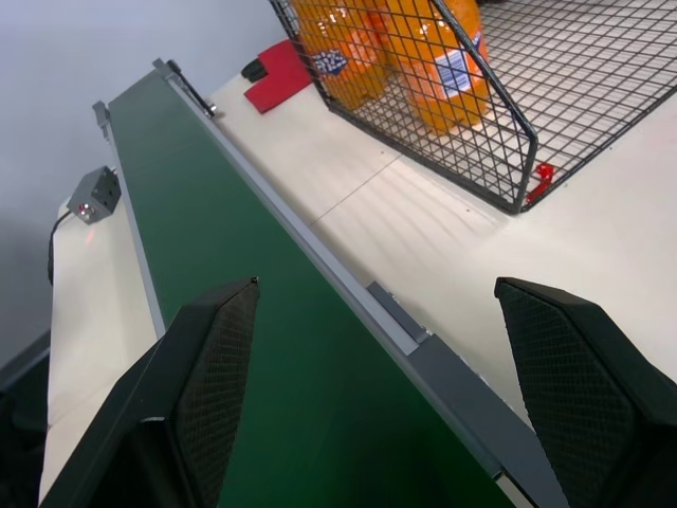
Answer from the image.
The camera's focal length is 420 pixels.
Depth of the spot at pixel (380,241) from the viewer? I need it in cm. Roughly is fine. The spot at pixel (380,241) sits about 30 centimetres away.
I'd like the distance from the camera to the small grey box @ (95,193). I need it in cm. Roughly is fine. That's 50 centimetres.
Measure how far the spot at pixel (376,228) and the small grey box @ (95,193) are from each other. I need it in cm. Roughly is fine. 38 centimetres
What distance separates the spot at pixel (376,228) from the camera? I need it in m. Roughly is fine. The spot at pixel (376,228) sits about 0.31 metres away.
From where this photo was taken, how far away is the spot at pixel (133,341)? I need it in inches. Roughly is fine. Maybe 14 inches.
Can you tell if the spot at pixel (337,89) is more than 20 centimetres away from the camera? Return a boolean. true
